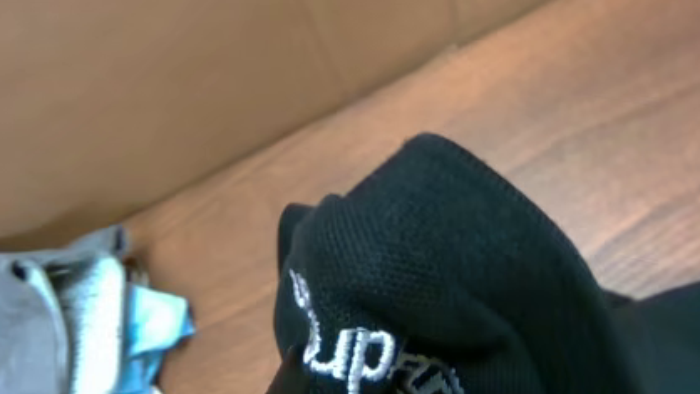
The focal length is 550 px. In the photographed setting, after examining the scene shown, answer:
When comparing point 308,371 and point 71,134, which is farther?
point 71,134

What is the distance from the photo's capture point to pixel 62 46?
0.413 metres

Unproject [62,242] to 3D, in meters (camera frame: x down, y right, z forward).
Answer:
(0.052, -0.332, 0.621)

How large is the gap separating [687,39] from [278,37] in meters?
0.416

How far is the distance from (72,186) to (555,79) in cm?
51.5

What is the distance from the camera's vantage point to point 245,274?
0.572m

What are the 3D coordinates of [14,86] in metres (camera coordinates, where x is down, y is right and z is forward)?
(-0.088, -0.268, 0.423)

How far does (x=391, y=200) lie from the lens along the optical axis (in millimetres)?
92

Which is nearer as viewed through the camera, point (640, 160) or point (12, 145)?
point (12, 145)

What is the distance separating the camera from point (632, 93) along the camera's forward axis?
1.800ft

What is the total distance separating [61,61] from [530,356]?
441 mm

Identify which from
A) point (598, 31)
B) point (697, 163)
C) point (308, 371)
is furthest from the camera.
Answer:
point (598, 31)

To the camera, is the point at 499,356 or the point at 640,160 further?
the point at 640,160

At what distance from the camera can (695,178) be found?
50.1 centimetres

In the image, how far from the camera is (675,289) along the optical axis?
0.460 metres

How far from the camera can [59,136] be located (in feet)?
1.599

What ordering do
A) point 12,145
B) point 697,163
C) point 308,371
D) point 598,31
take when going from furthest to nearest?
1. point 598,31
2. point 697,163
3. point 12,145
4. point 308,371

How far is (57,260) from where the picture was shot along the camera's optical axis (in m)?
0.470

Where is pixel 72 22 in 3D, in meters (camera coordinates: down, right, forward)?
(-0.131, -0.209, 0.400)

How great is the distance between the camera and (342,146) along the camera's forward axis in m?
0.605

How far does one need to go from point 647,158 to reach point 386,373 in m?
0.520

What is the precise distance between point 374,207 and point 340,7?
0.453m

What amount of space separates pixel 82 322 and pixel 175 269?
0.447 ft
